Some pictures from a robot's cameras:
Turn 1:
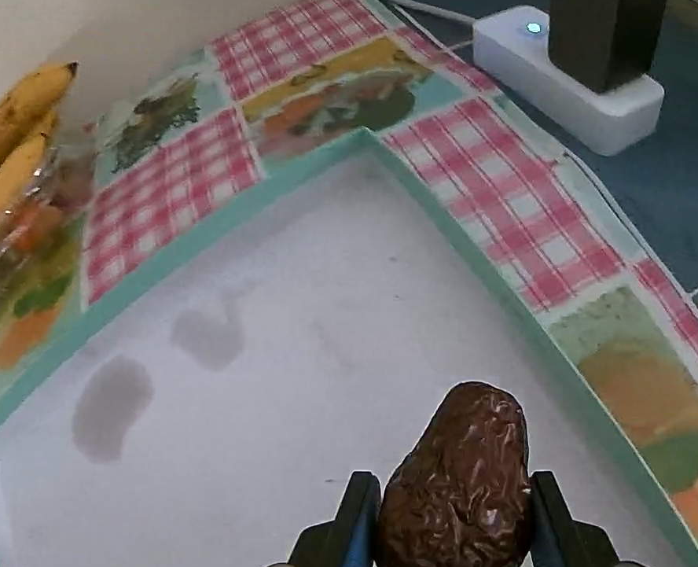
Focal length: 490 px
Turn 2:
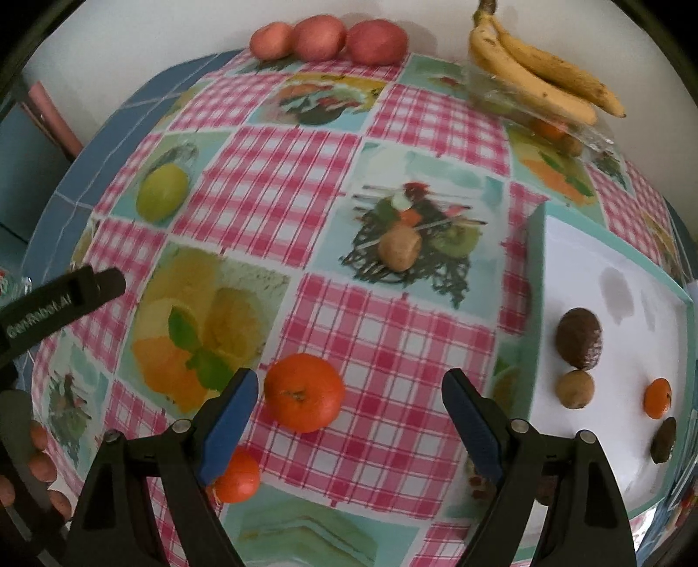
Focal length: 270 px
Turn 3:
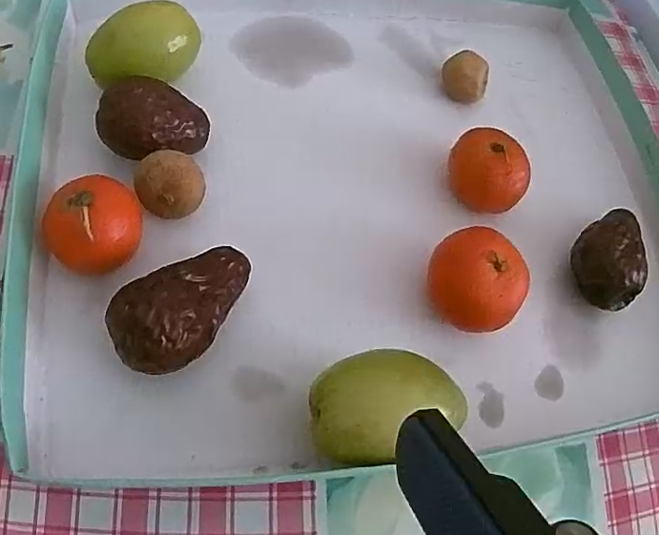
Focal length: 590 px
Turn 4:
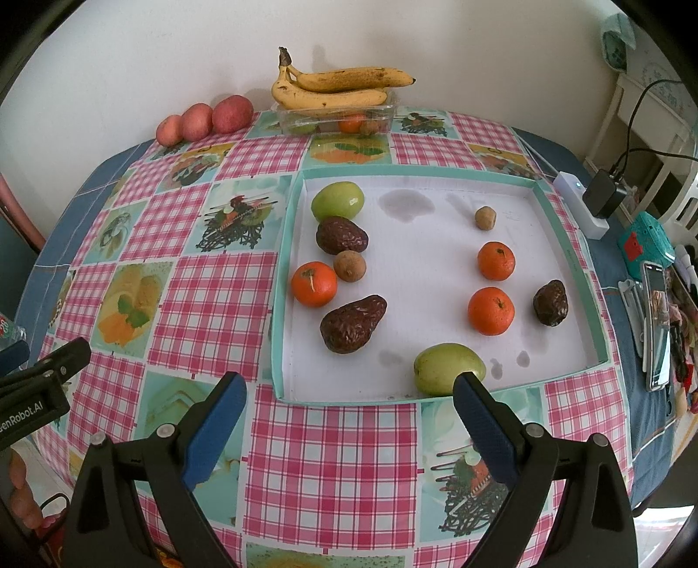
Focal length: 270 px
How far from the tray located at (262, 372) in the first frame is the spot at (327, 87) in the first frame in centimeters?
18.4 cm
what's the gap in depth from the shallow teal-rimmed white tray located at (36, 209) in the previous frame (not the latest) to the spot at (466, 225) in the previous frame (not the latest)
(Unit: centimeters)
4.7 cm
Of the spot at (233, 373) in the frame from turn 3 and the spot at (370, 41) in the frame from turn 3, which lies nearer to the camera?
The spot at (233, 373) in the frame from turn 3
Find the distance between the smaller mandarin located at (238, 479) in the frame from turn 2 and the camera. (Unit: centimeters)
9.9 cm
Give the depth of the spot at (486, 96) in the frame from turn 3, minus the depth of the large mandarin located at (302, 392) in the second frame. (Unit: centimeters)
16.8 cm
